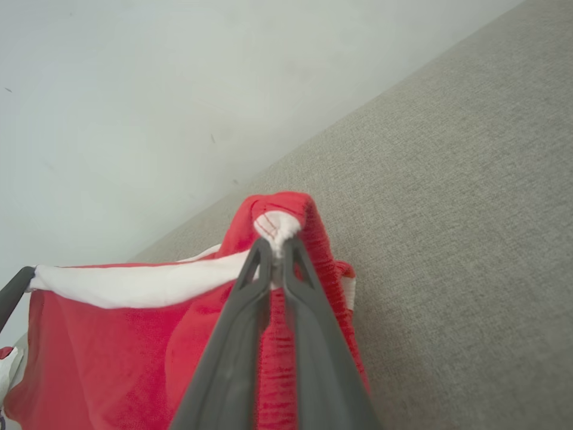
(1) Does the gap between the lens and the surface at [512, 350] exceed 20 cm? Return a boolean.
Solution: False
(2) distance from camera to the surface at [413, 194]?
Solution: ~18.6 cm
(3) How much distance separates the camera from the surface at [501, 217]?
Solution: ~14.9 cm
